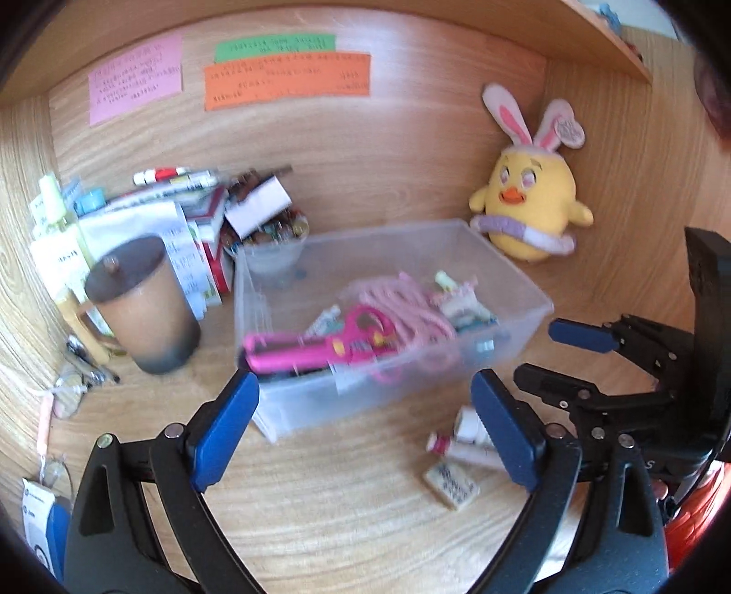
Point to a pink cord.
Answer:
(411, 301)

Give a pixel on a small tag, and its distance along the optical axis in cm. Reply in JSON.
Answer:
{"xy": [569, 132], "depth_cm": 29.3}

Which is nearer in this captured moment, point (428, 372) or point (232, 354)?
point (428, 372)

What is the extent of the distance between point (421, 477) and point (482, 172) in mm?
457

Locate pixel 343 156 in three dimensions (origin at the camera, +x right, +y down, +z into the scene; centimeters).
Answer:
(-3.0, -19.1, 34.8)

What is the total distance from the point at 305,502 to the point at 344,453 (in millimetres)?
50

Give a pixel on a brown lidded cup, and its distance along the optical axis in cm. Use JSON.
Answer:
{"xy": [141, 301], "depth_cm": 17.2}

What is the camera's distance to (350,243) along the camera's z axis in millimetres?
289

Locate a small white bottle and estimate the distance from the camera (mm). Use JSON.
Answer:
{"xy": [470, 427], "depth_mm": 182}

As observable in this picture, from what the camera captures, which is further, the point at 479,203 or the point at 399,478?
the point at 479,203

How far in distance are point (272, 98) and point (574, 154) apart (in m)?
0.457

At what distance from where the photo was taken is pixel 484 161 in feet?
1.343

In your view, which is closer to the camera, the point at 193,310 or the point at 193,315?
the point at 193,315

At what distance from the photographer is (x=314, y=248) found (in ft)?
0.913

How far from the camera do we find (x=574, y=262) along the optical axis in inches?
15.04

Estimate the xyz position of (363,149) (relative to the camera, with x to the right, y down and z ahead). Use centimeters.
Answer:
(-0.3, -20.2, 35.0)

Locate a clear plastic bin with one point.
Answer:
(525, 292)

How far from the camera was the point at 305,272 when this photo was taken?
11.85 inches

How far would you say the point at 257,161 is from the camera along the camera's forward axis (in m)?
0.316

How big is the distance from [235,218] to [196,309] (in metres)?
0.116

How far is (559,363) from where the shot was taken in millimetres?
253

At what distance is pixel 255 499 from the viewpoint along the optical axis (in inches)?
6.07
